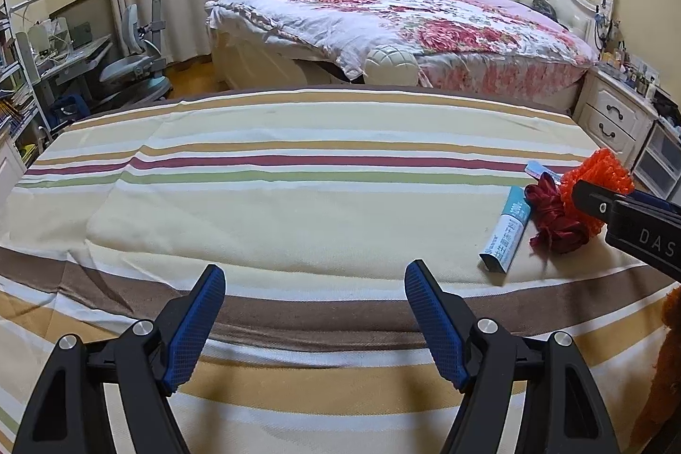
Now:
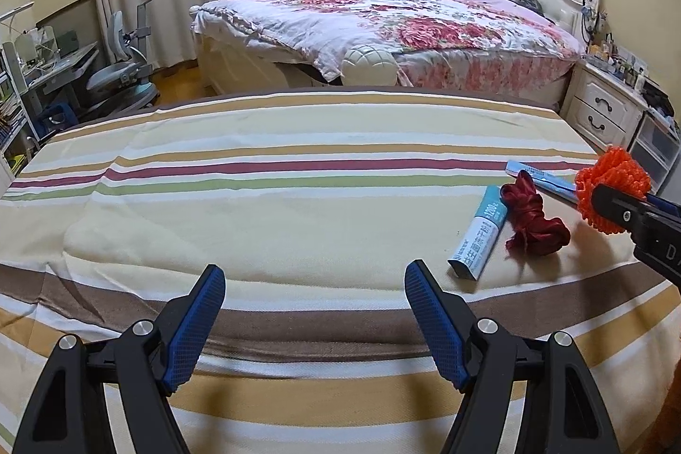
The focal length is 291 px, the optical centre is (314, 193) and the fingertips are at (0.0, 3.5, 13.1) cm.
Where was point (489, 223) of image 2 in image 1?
[515, 220]
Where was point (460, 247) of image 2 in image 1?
[490, 242]
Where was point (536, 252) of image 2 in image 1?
[558, 250]
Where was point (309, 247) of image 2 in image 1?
[344, 239]
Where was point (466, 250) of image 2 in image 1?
[496, 245]
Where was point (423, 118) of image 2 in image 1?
[448, 119]
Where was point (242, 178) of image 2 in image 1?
[276, 170]
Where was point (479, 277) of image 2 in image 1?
[507, 270]
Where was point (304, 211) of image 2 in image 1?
[339, 204]
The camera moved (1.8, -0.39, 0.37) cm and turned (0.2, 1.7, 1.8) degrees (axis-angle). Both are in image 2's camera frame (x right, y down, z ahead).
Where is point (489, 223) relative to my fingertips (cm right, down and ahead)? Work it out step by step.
In image 1: (515, 220)
Lens distortion: too large to triangulate
Depth by eye: about 15.6 cm
Right of the camera: about 10.8 cm
Down from the camera: about 1.8 cm
Offset = (right, down, depth) - fingertips = (10.8, 1.8, 15.6) - (0.0, 3.5, 13.1) = (10.8, -1.7, 2.5) cm
Between the fingers? no
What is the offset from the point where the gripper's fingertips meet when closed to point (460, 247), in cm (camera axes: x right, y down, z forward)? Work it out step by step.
In image 1: (490, 242)
Lens distortion: too large to triangulate
Depth by eye: about 14.6 cm
Right of the camera: about 8.2 cm
Down from the camera: about 3.0 cm
Offset = (right, down, depth) - fingertips = (8.2, 3.0, 14.6) - (0.0, 3.5, 13.1) = (8.2, -0.5, 1.5) cm
Between the fingers? no
